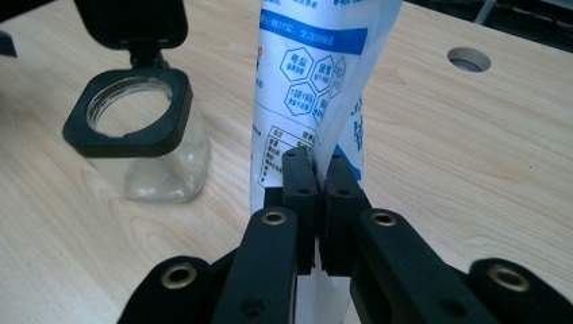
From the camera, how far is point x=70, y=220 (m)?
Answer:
around 0.237 meters
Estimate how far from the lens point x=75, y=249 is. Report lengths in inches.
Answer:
around 8.8 inches
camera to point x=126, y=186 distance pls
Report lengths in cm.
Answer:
around 24.4 centimeters
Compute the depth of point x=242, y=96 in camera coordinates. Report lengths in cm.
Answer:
around 31.9 centimeters
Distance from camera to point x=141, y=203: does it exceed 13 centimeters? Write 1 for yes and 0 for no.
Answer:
1
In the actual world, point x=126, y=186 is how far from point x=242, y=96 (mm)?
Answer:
around 146 millimeters
